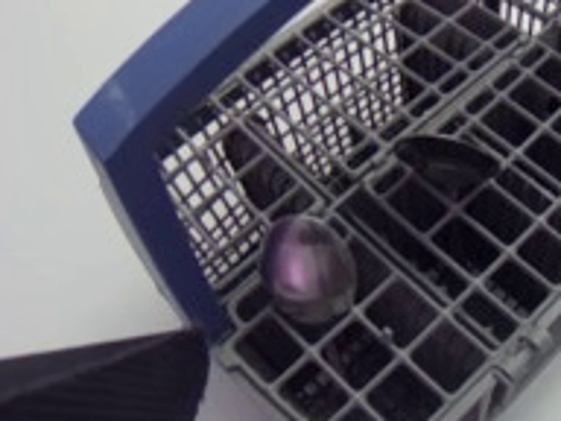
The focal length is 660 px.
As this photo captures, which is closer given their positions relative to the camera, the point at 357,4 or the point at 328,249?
the point at 328,249

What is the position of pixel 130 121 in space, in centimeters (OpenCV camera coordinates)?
(-3.0, -1.7, 12.6)

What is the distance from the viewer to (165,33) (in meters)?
0.132

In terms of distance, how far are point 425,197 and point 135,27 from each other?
322mm

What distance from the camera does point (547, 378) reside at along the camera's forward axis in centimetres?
27.9

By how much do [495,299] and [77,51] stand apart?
1.248 ft

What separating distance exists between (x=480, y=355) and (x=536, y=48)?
117mm

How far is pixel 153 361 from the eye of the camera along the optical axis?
0.311 feet

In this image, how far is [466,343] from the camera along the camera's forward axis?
0.179 m

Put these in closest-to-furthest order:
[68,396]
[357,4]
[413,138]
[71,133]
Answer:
[68,396] < [413,138] < [357,4] < [71,133]

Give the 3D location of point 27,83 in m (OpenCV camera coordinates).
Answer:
(-0.190, -0.090, 0.460)

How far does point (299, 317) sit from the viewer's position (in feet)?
0.622

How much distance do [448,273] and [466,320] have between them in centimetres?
1.8

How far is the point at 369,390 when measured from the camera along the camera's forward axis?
0.180 metres

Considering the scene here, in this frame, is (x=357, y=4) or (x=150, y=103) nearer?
(x=150, y=103)

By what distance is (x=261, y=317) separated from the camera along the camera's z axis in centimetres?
19.8

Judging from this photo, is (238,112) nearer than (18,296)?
Yes

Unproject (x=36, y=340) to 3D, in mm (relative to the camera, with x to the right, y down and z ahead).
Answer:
(-140, 73, 353)

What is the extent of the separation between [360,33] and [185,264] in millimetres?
133

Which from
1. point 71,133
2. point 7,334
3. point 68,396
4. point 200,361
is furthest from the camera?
point 71,133

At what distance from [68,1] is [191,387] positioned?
465 millimetres

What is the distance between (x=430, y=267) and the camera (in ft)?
0.669

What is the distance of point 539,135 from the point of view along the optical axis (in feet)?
0.675
